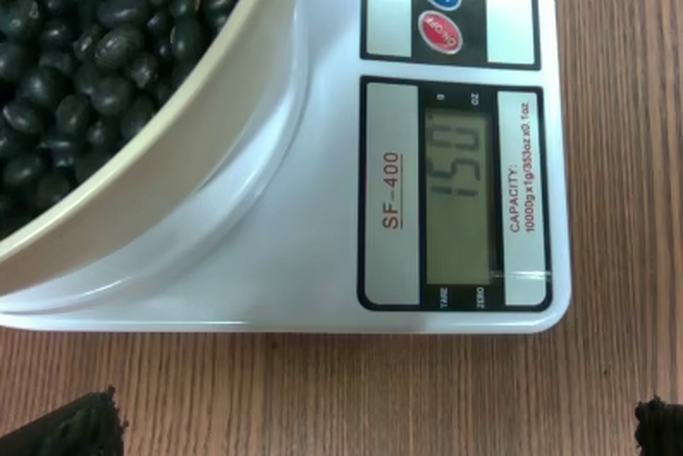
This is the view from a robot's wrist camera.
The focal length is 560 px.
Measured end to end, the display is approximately 2.0 in.
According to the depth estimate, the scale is 6.2 in from the camera.
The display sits 6.5 in from the camera.
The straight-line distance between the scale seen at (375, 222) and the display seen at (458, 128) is 1.5 in.
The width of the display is 0.8 in.
